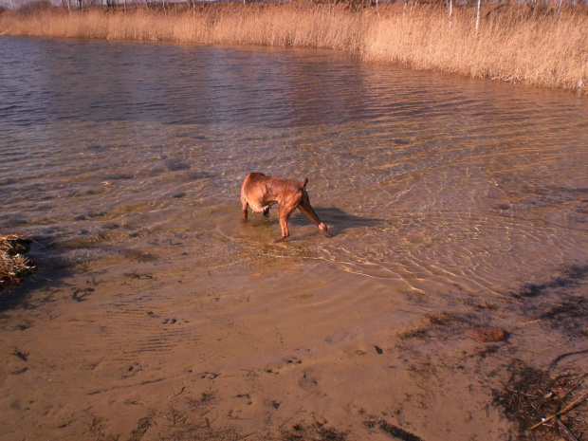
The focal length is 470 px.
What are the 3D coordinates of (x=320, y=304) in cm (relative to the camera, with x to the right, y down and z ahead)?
(24, 76, 428)

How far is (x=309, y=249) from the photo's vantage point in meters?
5.49

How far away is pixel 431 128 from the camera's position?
10.9m

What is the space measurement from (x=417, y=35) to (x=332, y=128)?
10598 millimetres

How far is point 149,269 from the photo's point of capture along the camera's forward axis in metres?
4.93

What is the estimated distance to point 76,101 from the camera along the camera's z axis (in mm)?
13750

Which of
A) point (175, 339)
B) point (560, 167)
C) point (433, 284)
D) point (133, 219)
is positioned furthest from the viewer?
point (560, 167)

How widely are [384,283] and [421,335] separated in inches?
36.4

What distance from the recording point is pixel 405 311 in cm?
417

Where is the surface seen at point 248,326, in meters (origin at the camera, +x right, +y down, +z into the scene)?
(-0.38, 0.88, 3.93)

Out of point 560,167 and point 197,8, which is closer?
point 560,167

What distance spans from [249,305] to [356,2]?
36.1 meters

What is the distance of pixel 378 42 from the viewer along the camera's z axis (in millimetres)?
20609

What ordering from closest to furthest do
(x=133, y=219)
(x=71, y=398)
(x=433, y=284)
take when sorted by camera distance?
(x=71, y=398), (x=433, y=284), (x=133, y=219)

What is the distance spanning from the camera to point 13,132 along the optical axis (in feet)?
34.3

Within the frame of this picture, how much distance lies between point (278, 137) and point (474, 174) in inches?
164

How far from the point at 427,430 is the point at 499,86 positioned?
15.7 metres

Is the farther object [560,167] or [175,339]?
[560,167]

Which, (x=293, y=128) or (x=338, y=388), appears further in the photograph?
(x=293, y=128)

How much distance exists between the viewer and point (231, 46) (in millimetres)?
28328

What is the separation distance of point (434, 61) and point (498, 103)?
572cm

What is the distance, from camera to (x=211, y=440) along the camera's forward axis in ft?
9.16

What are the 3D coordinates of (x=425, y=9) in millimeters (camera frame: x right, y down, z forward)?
(5720, -9168, 20625)
